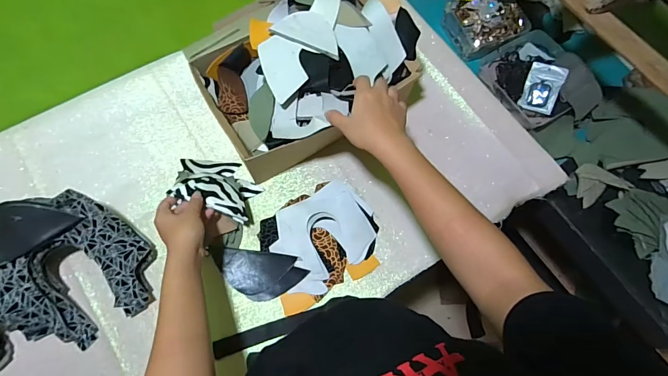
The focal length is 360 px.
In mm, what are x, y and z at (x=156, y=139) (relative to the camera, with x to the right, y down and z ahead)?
(-318, -86, 642)

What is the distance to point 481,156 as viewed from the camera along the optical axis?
2.108 ft

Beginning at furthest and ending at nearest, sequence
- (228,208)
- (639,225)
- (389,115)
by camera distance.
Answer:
(639,225), (228,208), (389,115)

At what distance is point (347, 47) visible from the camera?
54.9 centimetres

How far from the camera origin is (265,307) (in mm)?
556

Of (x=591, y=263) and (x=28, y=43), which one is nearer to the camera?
(x=28, y=43)

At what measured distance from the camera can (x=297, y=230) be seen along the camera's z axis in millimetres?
570

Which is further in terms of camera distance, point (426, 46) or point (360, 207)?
point (426, 46)

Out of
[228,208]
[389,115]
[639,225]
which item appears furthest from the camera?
[639,225]

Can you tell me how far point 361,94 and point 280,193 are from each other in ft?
0.794

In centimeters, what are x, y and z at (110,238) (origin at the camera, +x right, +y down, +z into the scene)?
(-33.0, 7.4, 53.0)

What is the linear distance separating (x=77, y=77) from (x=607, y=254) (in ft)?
3.495

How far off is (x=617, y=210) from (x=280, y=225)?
2.235 ft

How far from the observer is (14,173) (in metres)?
0.615

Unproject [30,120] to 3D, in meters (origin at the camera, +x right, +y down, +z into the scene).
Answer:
(-0.554, -0.124, 0.654)

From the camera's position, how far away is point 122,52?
0.653m

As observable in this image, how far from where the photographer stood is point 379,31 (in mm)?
560

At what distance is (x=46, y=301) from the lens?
50.8 cm

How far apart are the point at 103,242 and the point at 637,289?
93.8 centimetres

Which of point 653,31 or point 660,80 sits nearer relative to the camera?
point 660,80

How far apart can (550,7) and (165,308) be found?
3.506 feet

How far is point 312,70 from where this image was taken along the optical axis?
1.761ft

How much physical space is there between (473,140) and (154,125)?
0.582 m
